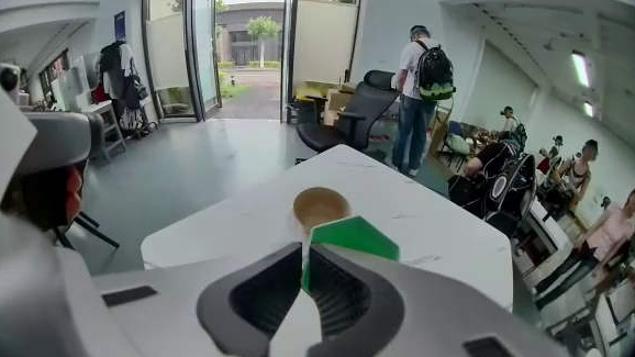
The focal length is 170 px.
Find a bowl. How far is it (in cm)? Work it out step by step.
Pixel: (320, 205)
Edge pixels: (296, 219), (341, 195)
Size in the image = sqrt((341 - 296)^2 + (219 - 195)^2) = 51 px
Actual size: about 10.9 cm
Distance = focal length * actual size / size in the image = 170 * 10.9 / 51 = 36.3 cm
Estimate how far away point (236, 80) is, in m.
2.75
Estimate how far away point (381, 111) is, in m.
1.30
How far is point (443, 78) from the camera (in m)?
1.05
